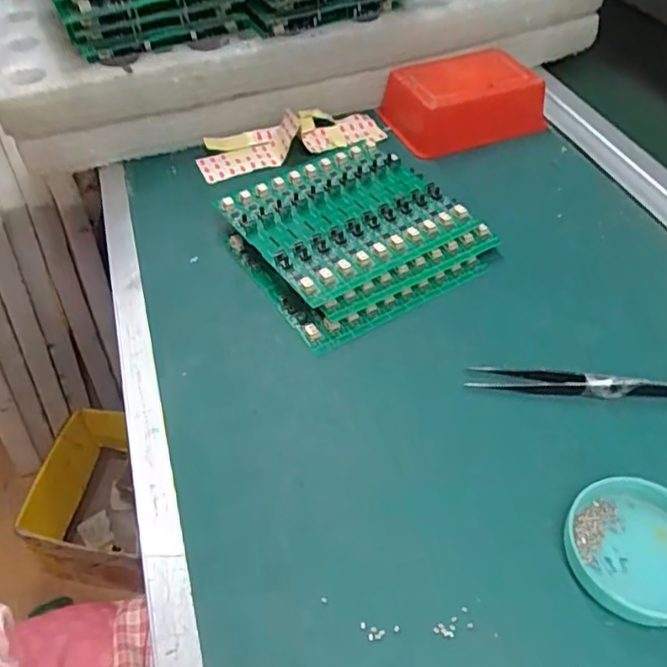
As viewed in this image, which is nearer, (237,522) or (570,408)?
(237,522)

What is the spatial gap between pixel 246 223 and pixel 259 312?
6.8cm

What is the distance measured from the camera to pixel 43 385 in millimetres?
1027

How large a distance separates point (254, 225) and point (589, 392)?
0.239m

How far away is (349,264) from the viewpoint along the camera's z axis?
392mm

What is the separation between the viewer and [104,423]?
1.071m

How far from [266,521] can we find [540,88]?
441mm

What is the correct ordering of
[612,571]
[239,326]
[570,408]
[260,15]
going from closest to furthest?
[612,571], [570,408], [239,326], [260,15]

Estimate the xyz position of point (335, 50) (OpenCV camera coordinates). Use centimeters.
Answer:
(0.2, -24.4, 52.9)

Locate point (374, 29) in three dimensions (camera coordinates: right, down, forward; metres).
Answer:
(0.037, -0.276, 0.554)

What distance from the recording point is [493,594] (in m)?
0.276

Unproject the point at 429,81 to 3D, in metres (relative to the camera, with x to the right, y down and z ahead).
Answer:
(0.085, -0.222, 0.538)

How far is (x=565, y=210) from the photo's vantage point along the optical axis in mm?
466

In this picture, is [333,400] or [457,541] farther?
[333,400]

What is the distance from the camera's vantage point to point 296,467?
0.321 meters

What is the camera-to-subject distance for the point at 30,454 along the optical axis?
3.681 ft

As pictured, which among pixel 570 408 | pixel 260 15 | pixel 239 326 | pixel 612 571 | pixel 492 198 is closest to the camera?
pixel 612 571

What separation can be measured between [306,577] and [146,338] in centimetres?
18.3

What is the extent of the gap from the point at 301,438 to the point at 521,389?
0.423 ft

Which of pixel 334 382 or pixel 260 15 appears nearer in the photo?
pixel 334 382

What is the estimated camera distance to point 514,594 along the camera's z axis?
0.908 feet

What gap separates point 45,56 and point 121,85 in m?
0.070

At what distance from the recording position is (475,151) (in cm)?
53.0
